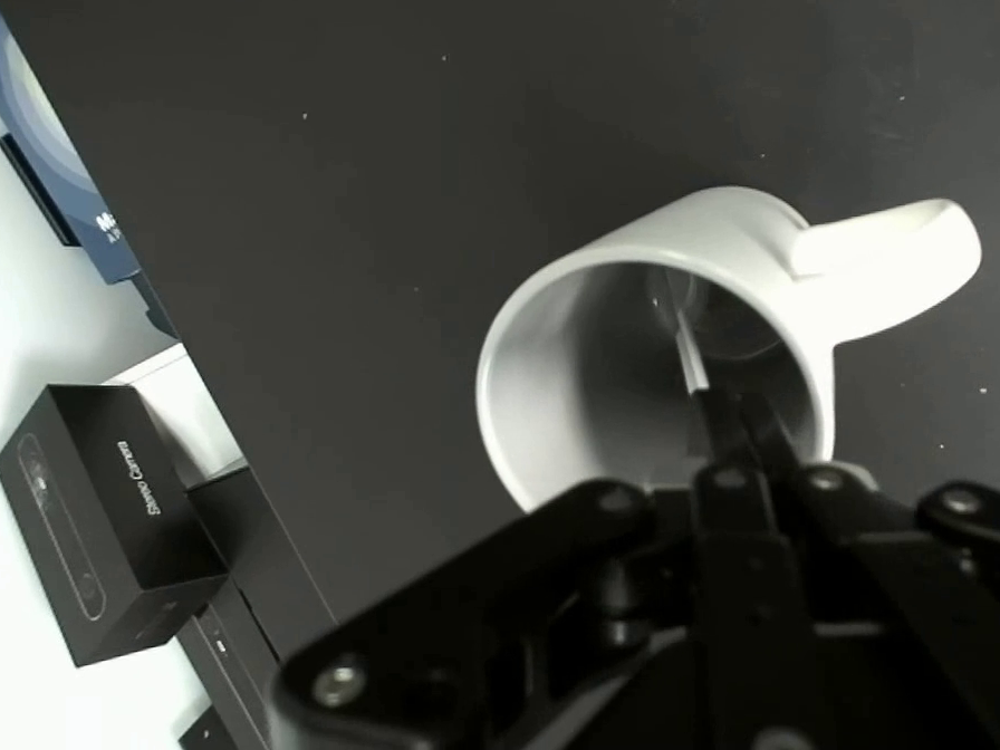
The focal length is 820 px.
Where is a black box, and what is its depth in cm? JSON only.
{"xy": [115, 536], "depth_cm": 61.6}
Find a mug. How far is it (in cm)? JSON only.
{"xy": [580, 394], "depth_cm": 25.0}
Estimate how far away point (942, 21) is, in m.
0.254
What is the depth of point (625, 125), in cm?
29.7
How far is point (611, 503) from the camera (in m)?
0.119
